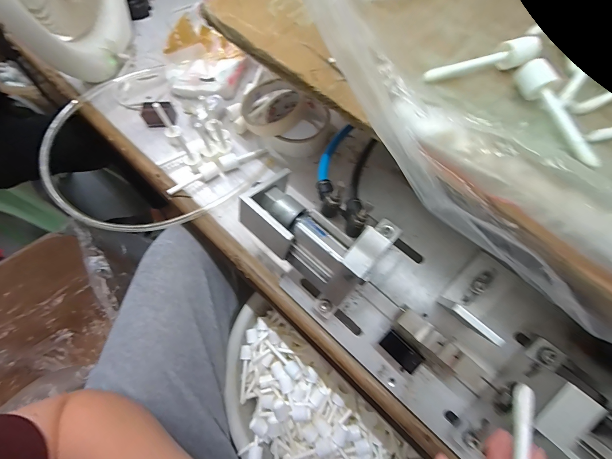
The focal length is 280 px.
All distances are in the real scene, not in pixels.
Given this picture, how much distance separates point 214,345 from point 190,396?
0.064m

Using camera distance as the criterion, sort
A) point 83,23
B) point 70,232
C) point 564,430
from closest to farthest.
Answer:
point 564,430 < point 83,23 < point 70,232

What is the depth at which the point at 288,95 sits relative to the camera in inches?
14.85

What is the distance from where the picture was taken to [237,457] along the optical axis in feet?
1.234

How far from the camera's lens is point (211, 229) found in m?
0.328

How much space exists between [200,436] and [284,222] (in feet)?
1.010

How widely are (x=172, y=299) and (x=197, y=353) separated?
7.9 cm

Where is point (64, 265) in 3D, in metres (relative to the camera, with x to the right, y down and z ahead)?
(-0.588, 0.087, 0.686)

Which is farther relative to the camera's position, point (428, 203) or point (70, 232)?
point (70, 232)

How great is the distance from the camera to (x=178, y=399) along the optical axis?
0.348 m

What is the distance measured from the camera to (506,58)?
0.209m

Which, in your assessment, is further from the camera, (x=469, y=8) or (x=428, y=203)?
(x=469, y=8)

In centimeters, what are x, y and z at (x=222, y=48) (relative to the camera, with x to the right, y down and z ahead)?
(-12.4, -26.7, 41.7)

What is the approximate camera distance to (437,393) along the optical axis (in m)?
0.250

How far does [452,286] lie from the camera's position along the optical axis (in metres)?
0.254

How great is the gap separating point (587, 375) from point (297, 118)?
36.9 centimetres

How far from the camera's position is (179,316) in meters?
0.371

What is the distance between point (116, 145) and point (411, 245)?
1.272ft

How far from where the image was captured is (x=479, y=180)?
16.8cm

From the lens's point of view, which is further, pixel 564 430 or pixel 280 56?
pixel 280 56

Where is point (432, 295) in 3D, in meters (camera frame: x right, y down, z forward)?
(0.117, 0.061, 0.259)

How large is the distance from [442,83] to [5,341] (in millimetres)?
1004

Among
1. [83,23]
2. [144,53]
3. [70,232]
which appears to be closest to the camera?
[83,23]
